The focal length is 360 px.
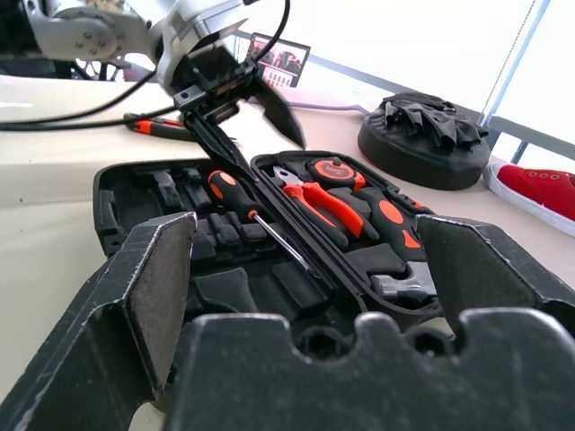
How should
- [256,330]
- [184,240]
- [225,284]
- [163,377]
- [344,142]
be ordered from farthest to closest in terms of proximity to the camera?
[344,142]
[225,284]
[184,240]
[163,377]
[256,330]

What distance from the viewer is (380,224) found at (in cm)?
32.0

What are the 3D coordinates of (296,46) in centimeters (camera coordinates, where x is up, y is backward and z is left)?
(49.2, -104.5, -3.0)

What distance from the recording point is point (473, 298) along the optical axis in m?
0.075

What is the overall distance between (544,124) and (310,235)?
74.4cm

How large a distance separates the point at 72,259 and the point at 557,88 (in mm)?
914

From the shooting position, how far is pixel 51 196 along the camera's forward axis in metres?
0.313

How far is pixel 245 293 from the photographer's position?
223 mm

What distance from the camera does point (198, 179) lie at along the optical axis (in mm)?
343

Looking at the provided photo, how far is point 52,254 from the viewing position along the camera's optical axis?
0.836ft

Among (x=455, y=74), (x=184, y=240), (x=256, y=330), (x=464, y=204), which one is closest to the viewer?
(x=256, y=330)

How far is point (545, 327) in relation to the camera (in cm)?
4.9

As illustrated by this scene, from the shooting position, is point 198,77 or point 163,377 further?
point 198,77

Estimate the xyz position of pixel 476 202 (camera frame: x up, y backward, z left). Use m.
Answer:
(0.015, -0.477, -0.256)

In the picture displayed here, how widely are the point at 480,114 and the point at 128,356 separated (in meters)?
0.972

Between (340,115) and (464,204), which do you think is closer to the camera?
(464,204)

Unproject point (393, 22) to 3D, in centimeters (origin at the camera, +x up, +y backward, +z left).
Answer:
(52.3, -97.4, -29.6)

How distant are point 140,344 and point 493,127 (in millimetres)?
959

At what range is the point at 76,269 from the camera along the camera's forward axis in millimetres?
247

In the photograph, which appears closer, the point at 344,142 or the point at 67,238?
the point at 67,238

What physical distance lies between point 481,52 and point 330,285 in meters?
0.845

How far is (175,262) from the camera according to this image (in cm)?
8.4
